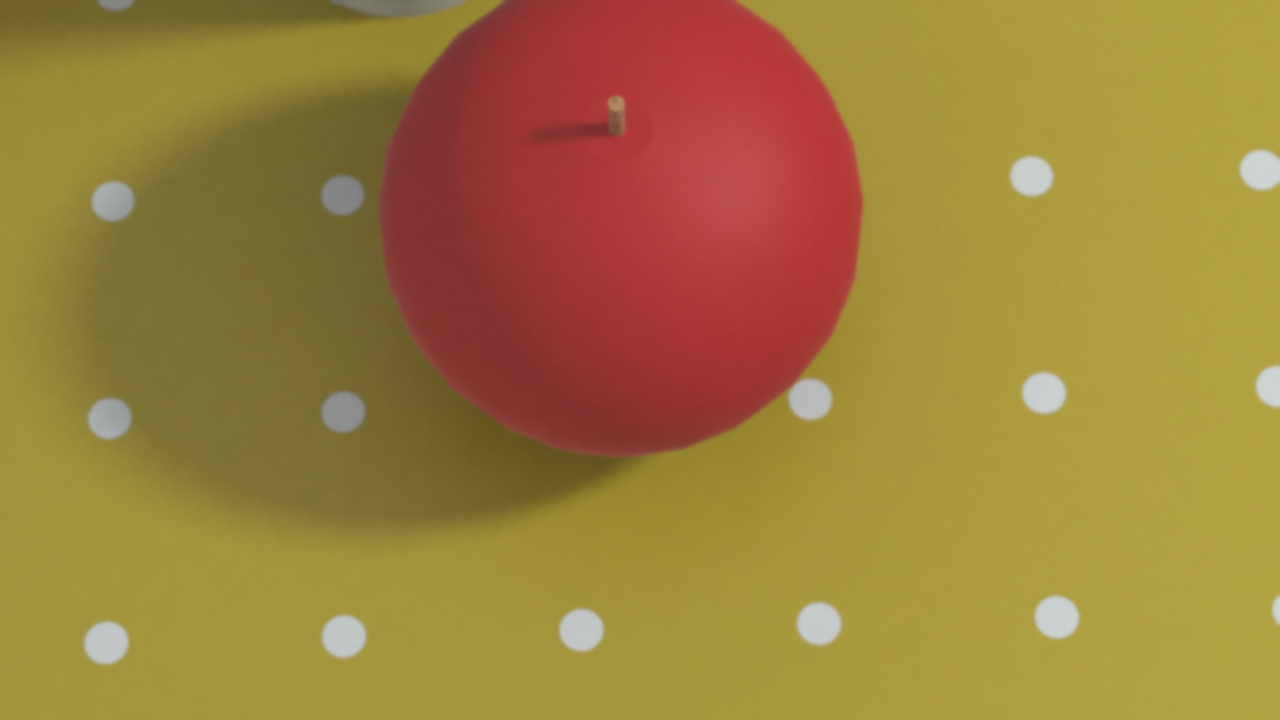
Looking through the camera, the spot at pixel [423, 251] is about 73.1 cm away.
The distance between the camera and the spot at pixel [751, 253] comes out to 72.1 cm.
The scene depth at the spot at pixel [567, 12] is 73.3 cm.
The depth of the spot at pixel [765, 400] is 74.4 cm.
